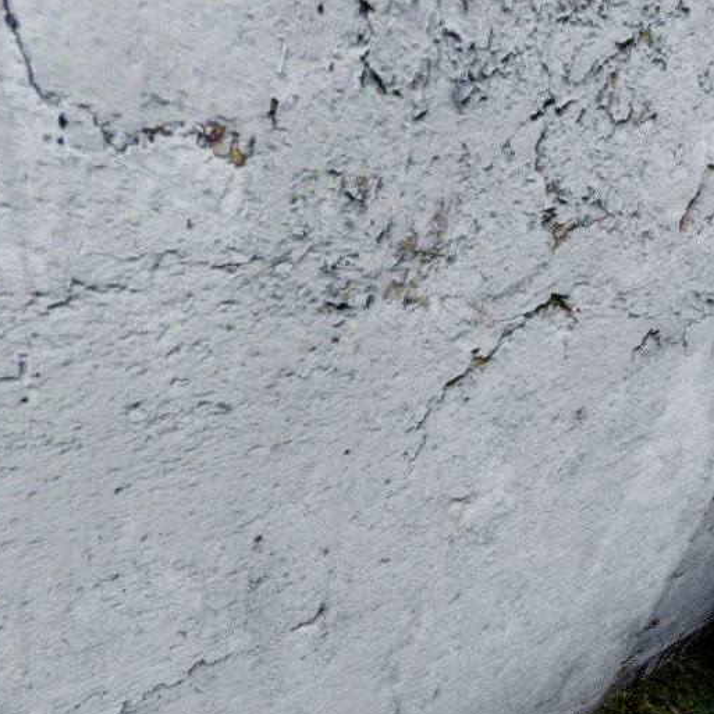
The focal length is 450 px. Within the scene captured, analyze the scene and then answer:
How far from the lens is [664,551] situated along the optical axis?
4.48m

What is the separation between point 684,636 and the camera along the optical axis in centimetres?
633

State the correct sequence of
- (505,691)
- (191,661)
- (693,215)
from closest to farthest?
(191,661)
(693,215)
(505,691)

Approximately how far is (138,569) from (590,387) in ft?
8.18

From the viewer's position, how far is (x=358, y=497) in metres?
2.06

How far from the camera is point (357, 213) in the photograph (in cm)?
152

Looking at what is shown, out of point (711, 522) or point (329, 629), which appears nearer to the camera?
point (329, 629)

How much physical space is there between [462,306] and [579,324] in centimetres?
84

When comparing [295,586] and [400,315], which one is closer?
[400,315]

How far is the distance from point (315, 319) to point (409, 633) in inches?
88.2

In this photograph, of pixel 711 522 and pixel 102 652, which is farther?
pixel 711 522

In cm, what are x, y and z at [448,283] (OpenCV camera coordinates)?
(37, -30, 183)

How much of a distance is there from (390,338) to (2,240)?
1.26 m

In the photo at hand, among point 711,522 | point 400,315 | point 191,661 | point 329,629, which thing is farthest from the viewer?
point 711,522

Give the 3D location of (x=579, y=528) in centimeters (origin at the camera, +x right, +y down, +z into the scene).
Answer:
(163, 126, 334)

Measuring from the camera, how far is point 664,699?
5954 millimetres

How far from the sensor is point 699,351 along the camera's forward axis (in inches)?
124

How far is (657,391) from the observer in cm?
309

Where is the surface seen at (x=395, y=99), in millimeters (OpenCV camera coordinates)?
(120, -818, 1441)

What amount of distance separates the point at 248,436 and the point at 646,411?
2.79m

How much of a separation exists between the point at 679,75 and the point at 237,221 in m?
2.06

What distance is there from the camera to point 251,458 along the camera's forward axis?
5.52ft

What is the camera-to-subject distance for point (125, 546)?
1.56 m
